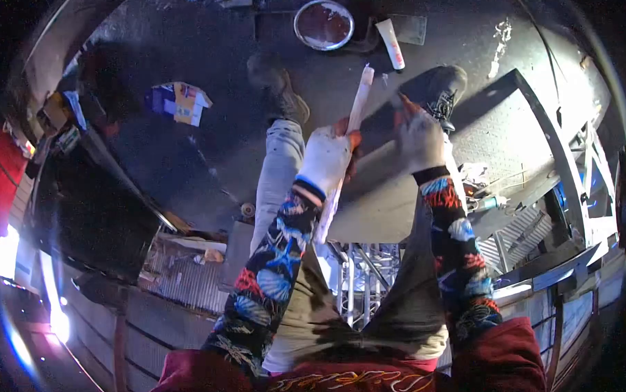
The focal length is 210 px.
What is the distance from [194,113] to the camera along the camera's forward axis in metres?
0.720

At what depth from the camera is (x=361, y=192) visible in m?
1.216

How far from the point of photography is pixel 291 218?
30.7 cm

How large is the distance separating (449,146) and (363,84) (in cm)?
35.4

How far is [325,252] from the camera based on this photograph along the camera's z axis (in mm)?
3619

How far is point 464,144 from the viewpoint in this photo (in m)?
0.734

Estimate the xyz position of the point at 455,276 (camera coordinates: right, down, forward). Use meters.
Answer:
(0.229, 0.128, 0.264)

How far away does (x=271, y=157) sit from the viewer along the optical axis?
1.801 feet

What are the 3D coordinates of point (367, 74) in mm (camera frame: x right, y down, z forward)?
(109, -241, 359)

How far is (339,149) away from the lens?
1.032 feet

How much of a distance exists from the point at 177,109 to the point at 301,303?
2.768 feet

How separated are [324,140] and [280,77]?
1.375ft

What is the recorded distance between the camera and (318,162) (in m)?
0.309

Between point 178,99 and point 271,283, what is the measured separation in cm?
79.2

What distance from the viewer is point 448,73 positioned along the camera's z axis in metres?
0.469

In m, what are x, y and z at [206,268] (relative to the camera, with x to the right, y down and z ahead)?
(-2.312, 1.574, 3.980)

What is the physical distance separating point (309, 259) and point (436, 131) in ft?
1.141
